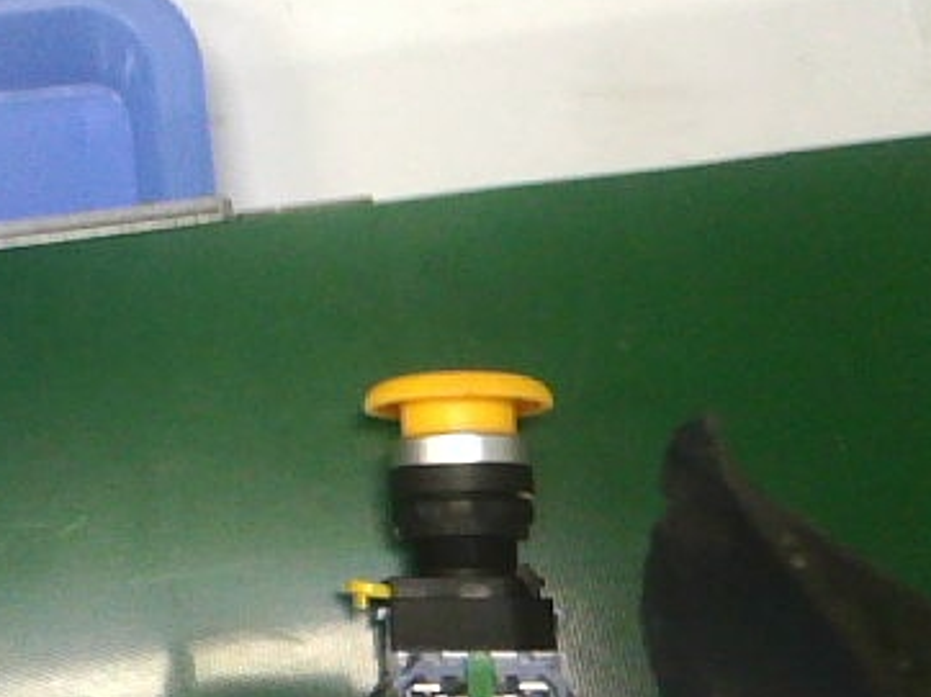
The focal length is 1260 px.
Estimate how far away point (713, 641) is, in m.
0.10
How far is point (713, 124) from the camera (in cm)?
36.5
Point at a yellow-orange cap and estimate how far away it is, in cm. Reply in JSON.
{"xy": [435, 402], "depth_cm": 25.7}
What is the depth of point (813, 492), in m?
0.27
